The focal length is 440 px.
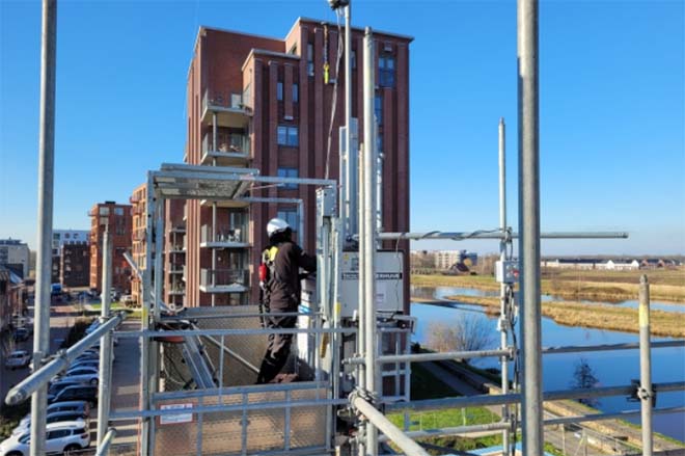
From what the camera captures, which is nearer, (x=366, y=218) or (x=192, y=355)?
(x=366, y=218)

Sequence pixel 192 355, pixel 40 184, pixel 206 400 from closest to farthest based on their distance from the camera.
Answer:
pixel 40 184, pixel 206 400, pixel 192 355

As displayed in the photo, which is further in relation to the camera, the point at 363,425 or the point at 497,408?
the point at 497,408

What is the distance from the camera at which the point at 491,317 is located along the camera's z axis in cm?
5191

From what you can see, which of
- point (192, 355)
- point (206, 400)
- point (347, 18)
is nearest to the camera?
point (206, 400)

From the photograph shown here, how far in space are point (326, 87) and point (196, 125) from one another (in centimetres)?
922

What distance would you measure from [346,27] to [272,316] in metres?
3.85

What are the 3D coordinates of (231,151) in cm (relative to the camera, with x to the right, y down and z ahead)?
(-618, -430, 2453)

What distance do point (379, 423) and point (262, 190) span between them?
22.4 metres

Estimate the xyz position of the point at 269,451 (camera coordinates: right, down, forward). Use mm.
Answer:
(-660, 2012, 3955)

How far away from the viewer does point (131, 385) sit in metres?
25.4

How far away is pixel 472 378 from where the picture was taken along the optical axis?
26125mm

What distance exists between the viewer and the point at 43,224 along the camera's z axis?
2.14m

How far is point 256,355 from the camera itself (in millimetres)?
6102

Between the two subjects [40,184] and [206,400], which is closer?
[40,184]

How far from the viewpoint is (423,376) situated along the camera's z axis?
26.7 m

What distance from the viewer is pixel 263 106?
24.2 metres

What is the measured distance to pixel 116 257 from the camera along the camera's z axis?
58656 millimetres

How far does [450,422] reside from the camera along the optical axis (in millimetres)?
19250

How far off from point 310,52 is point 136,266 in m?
23.0

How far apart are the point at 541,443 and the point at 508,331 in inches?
98.9

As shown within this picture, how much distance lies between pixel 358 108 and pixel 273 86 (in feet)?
16.6

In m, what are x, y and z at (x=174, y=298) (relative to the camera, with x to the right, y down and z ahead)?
(-13.02, 5.48, 34.06)
